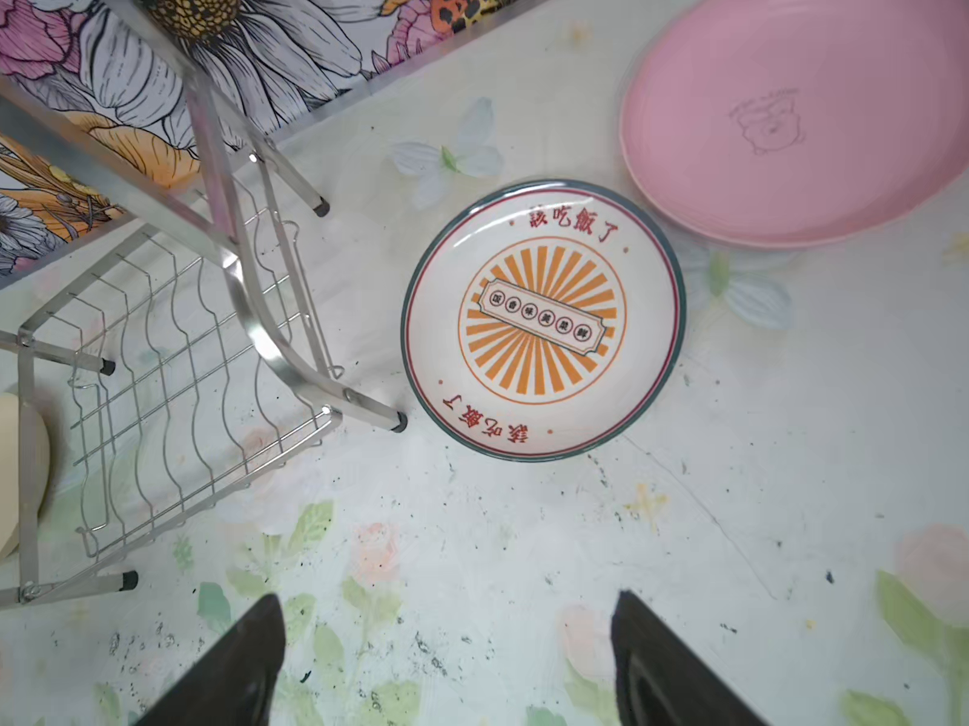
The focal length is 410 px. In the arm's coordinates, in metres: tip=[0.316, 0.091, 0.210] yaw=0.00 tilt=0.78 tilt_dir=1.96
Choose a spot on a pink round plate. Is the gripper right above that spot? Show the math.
Pink round plate: at (814, 120)
Spot straight below the gripper: (546, 534)
Offset right in the image ≈ 0.194 m
Offset up in the image ≈ 0.255 m
Image right, in the arm's axes = (cos(yaw), sin(yaw)) = (cos(0.00), sin(0.00)) = (1.000, 0.000)
Image up, in the arm's axes = (-sin(yaw), cos(yaw)) = (0.000, 1.000)
Move = offset right × image right + offset up × image up = 0.194 × (1.000, 0.000) + 0.255 × (0.000, 1.000) = (0.194, 0.255) m
New position = tip + move = (0.316, 0.091) + (0.194, 0.255) = (0.510, 0.346) m
Length of the move = √(0.194² + 0.255²) = 0.320 m
Lined up (within 0.02 m)? 0.320 ≥ 0.02, so no
